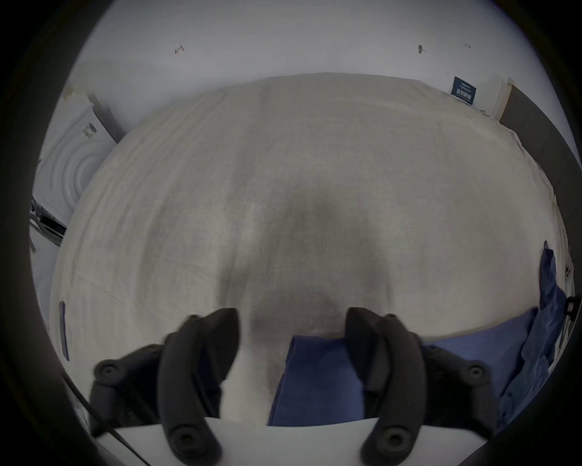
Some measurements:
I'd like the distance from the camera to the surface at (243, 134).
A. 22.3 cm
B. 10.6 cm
A. 22.3 cm
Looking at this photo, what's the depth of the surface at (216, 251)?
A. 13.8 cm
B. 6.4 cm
A. 13.8 cm
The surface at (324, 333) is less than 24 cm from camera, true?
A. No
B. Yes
B. Yes
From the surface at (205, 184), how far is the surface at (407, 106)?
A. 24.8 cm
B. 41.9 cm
B. 41.9 cm
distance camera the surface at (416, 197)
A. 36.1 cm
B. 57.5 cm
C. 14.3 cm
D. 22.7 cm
C. 14.3 cm
